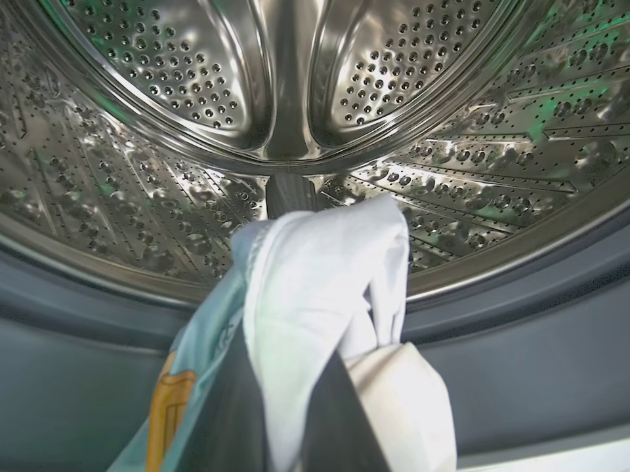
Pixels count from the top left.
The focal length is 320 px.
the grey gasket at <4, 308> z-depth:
4.5 in
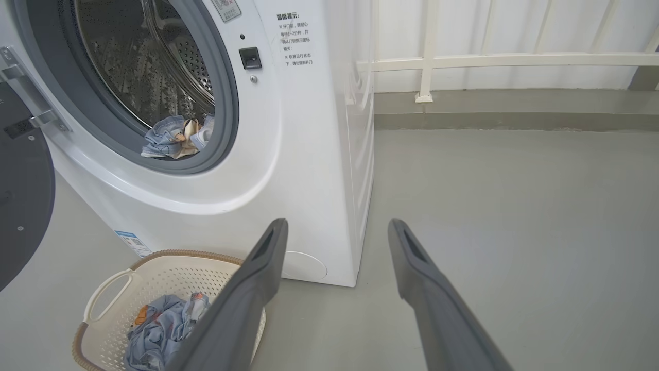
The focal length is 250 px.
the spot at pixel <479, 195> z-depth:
26.9 in
